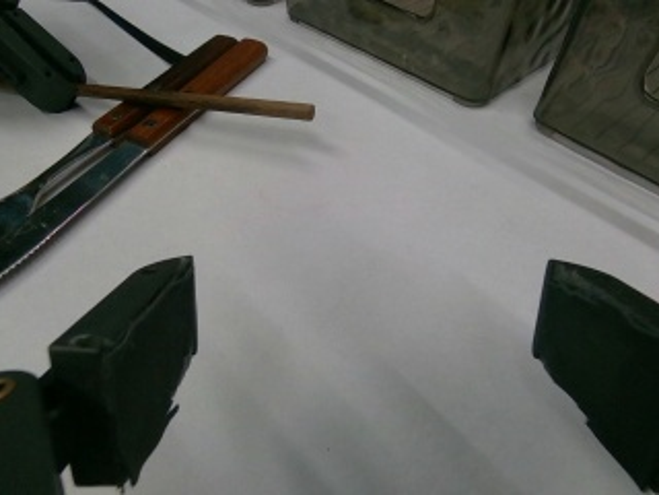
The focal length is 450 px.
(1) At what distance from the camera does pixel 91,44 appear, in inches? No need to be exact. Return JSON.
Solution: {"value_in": 10}
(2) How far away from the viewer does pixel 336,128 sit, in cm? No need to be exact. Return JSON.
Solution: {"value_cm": 21}
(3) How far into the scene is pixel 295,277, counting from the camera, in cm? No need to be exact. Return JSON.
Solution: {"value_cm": 16}
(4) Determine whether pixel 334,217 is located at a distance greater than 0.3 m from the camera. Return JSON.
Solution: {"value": false}
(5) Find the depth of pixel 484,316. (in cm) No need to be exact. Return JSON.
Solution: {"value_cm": 15}
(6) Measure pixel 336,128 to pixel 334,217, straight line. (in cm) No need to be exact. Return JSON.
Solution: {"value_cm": 6}
